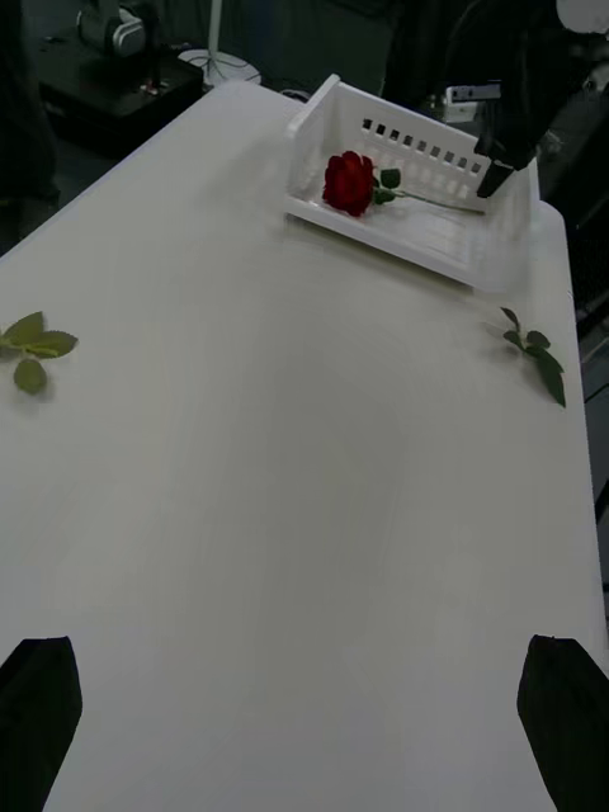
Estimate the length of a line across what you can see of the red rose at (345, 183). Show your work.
Real size ~ 7.1 cm
Edges: (325, 183), (372, 183)
Size in pixels = 372 - 325 = 47 px
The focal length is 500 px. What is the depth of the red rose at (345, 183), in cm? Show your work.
Depth = focal length * real size / size in pixels = 500 * 7.1 / 47 = 75.5 cm
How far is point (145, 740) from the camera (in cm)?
33.5
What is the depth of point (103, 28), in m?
1.880
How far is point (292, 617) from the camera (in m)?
0.405
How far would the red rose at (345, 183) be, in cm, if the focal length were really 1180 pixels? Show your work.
Depth = focal length * real size / size in pixels = 1180 * 7.1 / 47 = 178.3 cm
